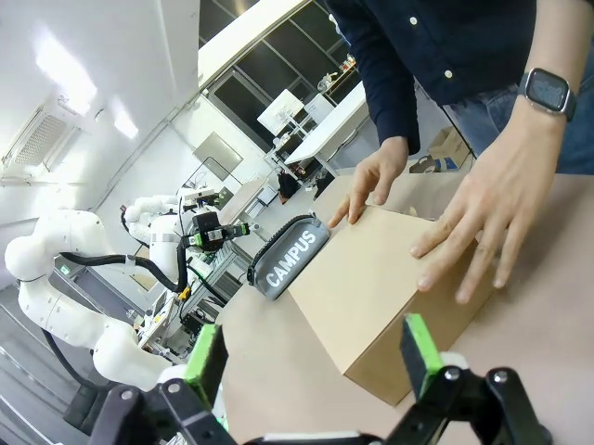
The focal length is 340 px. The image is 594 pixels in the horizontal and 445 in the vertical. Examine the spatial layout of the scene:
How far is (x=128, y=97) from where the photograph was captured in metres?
3.39

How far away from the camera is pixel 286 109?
467.8 centimetres

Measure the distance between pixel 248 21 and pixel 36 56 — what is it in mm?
4990

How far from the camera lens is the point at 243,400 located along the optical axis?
0.54 metres

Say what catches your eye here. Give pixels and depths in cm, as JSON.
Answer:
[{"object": "box", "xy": [390, 297], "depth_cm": 31.8}]

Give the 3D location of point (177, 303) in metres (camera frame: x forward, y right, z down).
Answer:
(2.247, -0.851, 0.525)

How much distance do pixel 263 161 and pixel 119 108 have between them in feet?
10.12

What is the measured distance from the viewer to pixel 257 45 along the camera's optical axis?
18.874 ft

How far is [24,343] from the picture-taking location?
3.17m

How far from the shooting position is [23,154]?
84.29 inches

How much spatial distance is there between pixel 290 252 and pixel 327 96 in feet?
17.09

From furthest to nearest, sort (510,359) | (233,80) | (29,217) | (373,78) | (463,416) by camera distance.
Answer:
(233,80)
(29,217)
(373,78)
(510,359)
(463,416)

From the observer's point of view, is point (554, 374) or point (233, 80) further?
point (233, 80)

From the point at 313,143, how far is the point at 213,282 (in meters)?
1.21

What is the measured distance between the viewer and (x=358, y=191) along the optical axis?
494 millimetres

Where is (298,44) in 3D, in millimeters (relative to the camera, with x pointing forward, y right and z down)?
(5897, 24, -3662)

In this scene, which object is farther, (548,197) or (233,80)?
(233,80)

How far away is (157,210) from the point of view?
217.2 cm
